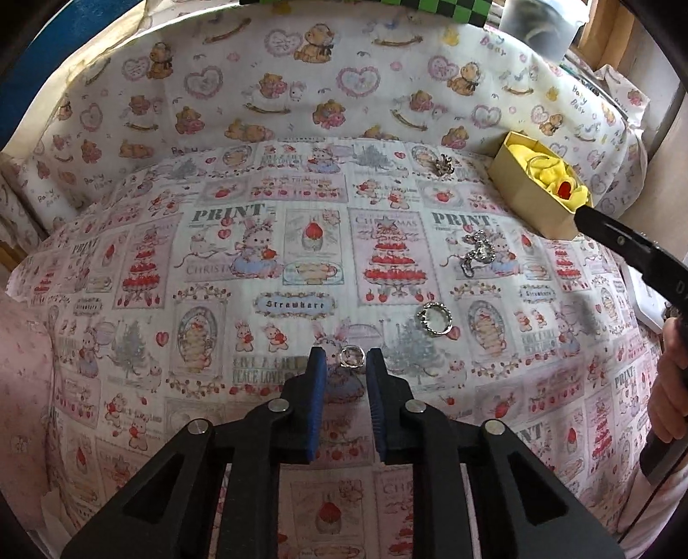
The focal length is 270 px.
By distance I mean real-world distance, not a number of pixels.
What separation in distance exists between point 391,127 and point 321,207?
12.4cm

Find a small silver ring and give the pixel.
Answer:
(351, 357)

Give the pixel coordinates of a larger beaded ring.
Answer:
[433, 318]

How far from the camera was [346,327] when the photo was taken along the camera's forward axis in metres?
0.139

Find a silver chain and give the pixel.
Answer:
[476, 252]

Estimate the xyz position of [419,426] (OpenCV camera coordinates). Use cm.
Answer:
(2.3, 4.1, 6.8)

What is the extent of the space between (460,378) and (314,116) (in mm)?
232

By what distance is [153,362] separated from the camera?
4.77 inches

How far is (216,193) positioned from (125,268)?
0.091 metres

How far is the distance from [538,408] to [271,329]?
0.565ft

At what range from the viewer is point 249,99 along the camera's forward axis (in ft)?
0.564

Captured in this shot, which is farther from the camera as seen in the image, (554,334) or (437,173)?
(437,173)

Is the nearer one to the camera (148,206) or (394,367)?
(394,367)

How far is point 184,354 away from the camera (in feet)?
0.409

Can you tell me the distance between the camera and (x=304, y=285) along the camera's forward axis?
0.147 metres

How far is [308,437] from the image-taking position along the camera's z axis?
0.221ft

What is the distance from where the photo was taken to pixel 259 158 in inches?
7.72

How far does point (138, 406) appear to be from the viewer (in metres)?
0.108

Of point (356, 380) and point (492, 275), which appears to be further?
point (492, 275)

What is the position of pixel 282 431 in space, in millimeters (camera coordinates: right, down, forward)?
(-18, 43, 69)
